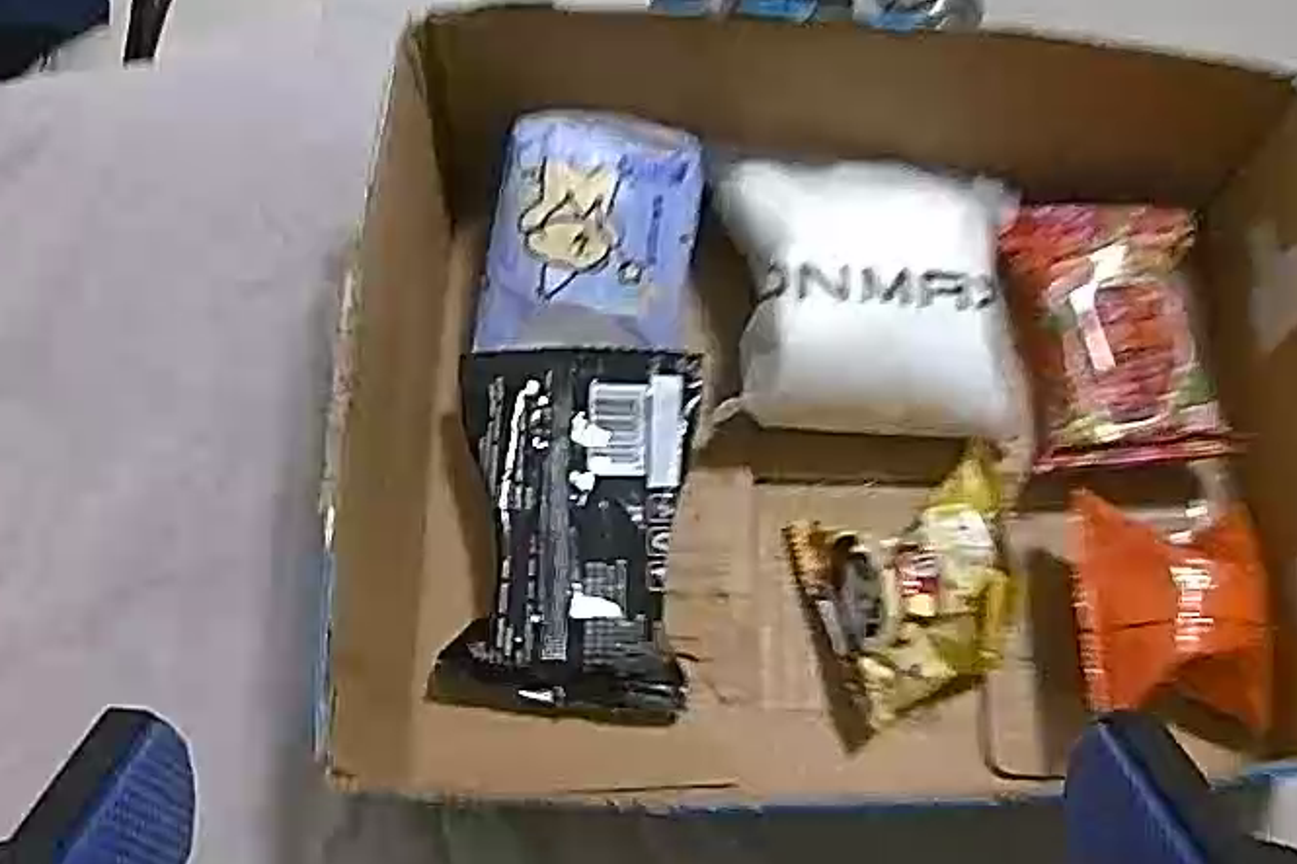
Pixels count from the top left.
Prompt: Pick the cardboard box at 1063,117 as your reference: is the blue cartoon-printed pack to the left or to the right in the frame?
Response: left

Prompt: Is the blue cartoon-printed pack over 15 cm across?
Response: No

